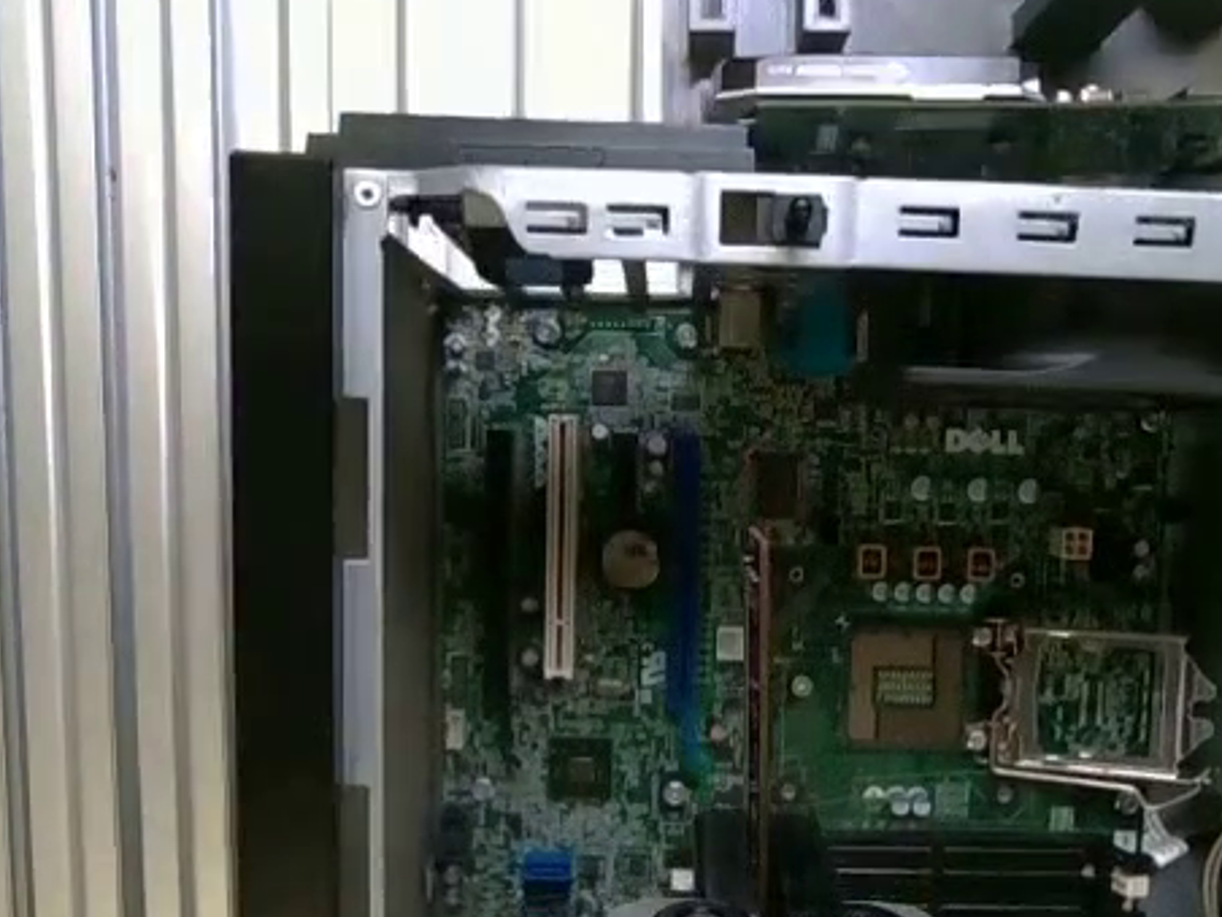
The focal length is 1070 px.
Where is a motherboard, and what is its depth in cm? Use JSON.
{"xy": [723, 501], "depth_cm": 36.0}
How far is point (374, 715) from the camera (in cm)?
21.1
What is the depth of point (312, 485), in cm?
20.1
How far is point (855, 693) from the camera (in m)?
0.363
